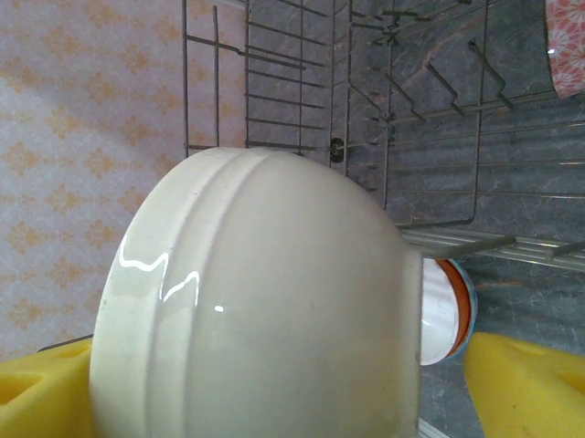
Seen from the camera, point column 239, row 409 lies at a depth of 6.6 cm.
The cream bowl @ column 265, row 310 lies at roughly 6.9 cm from the camera.
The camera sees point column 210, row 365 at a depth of 6.6 cm.
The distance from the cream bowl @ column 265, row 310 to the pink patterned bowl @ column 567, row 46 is 23.0 cm.
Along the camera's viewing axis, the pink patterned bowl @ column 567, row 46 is 19.6 cm out.
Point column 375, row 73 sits 47.4 cm from the camera.
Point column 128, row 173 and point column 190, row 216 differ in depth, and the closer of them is point column 190, row 216.
